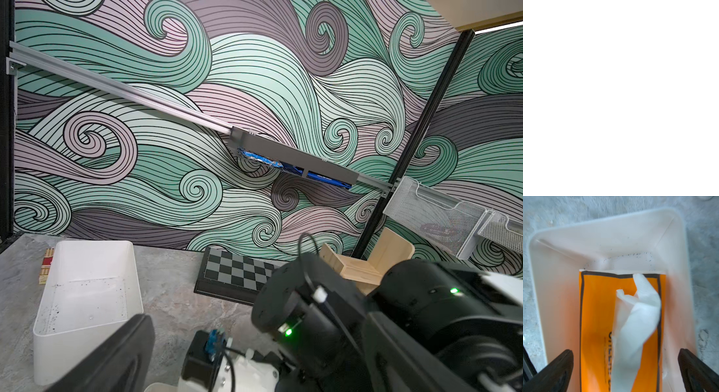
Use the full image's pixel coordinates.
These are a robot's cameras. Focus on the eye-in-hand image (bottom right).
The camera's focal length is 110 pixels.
**From where the fingers are now, what move reaches the orange tissue box near (597,315)? Give all three directions. Tell me briefly.**
26 mm left, 25 mm up and 20 mm forward.

